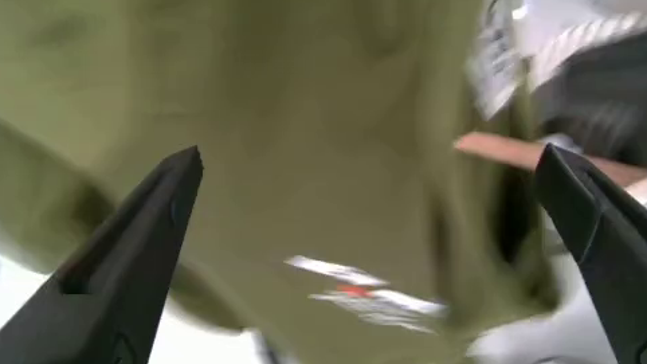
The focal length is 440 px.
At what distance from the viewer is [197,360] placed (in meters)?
1.25

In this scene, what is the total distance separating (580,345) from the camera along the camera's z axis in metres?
1.05

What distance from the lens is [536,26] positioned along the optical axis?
1563 millimetres

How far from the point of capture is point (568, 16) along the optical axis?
1.55 meters
